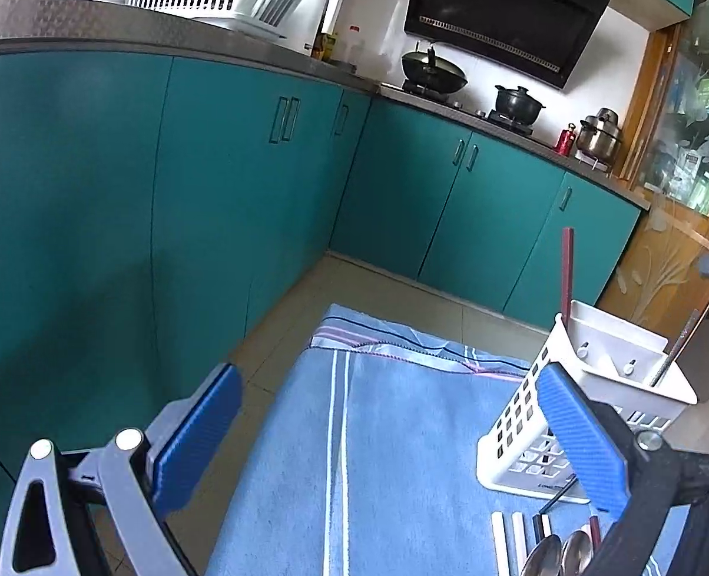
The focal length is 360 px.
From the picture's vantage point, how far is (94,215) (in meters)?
0.34

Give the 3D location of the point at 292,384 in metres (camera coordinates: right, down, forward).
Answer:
(-0.060, 0.092, 0.335)

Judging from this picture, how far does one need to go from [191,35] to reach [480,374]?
539 millimetres

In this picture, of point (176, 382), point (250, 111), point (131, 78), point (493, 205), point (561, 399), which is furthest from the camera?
point (493, 205)

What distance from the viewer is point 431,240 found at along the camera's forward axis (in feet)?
4.90

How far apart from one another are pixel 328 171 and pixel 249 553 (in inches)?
44.35

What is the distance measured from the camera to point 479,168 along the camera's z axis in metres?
1.31

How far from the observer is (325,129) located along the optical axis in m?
0.97

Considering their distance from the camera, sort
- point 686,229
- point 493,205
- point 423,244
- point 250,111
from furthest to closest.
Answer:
point 423,244
point 493,205
point 686,229
point 250,111

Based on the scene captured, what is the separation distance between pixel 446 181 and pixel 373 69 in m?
0.82

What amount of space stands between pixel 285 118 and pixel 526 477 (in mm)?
762

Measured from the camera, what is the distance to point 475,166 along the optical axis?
1308 mm

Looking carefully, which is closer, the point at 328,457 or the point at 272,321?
the point at 328,457

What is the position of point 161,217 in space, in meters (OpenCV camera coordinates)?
(-0.283, -0.097, 0.467)

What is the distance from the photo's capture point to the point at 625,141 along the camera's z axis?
141.8 cm

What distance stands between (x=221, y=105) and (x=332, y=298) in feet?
3.08

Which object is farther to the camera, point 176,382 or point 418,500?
point 176,382

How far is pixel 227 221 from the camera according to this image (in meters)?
0.67

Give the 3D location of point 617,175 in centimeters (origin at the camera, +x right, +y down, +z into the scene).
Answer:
(139.9, -58.6, 149.3)

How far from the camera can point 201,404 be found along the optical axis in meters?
0.08

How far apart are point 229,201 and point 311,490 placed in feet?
1.80

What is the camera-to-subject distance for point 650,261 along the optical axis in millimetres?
1079

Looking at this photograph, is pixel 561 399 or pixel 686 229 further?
pixel 686 229
